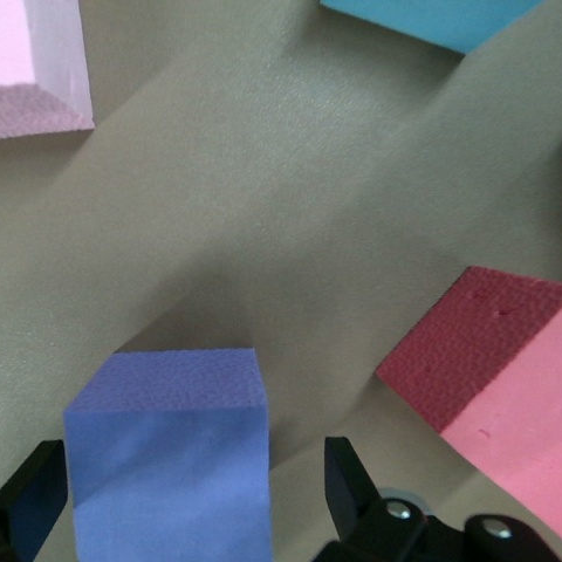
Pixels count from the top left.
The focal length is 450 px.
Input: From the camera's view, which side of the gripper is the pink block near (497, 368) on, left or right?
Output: right
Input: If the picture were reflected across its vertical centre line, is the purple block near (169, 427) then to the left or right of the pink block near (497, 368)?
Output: right
